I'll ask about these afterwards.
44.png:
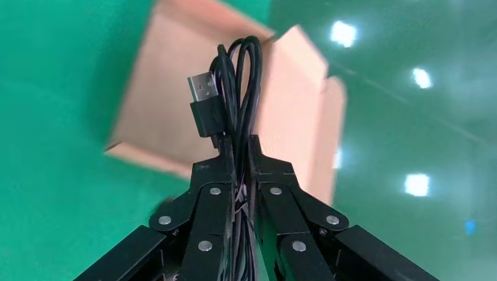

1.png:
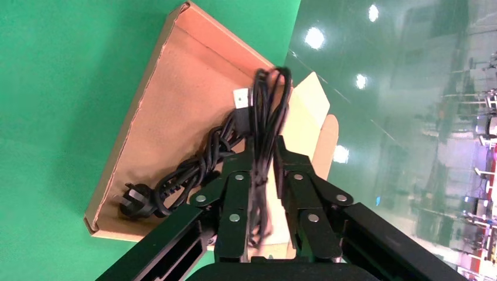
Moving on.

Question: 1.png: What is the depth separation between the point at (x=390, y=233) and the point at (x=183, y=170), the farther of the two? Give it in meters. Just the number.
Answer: 0.182

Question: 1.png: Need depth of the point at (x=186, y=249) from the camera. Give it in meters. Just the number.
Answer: 0.089

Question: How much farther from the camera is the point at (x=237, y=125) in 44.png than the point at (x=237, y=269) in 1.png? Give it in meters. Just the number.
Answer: 0.088

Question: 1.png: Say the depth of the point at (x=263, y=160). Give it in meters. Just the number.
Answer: 0.153

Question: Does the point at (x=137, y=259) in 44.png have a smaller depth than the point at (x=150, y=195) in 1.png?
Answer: Yep.

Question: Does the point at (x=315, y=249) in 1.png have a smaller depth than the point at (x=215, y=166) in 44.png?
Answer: Yep.

